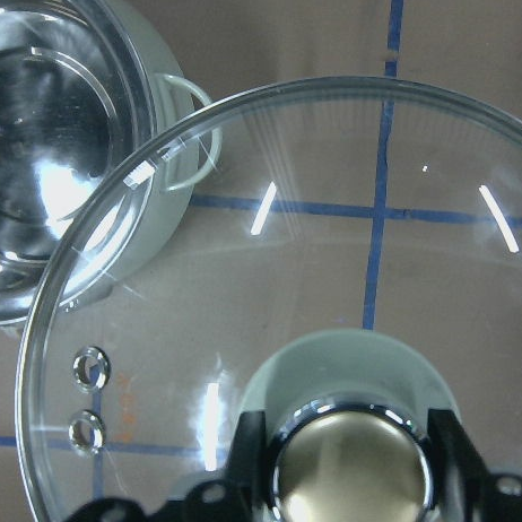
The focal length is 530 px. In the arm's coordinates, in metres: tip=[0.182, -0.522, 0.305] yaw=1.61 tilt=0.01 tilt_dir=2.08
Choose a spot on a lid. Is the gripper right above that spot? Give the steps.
Lid: at (400, 210)
Going straight down, the gripper lands at: (344, 439)
Error right in the image: about 0.071 m
Error up in the image: about 0.059 m
Image right, in the arm's axes = (cos(yaw), sin(yaw)) = (cos(1.61), sin(1.61)) = (-0.039, 0.999)
Image up, in the arm's axes = (-sin(yaw), cos(yaw)) = (-0.999, -0.039)
Move = error right * image right + error up * image up = 0.071 * (-0.039, 0.999) + 0.059 * (-0.999, -0.039) = (-0.062, 0.069) m
New position = tip + move = (0.182, -0.522) + (-0.062, 0.069) = (0.120, -0.453) m
Distance to move = sqrt((-0.062)^2 + 0.069^2) = 0.093 m
Lined up (within 0.02 m)? 0.093 >= 0.02, so no
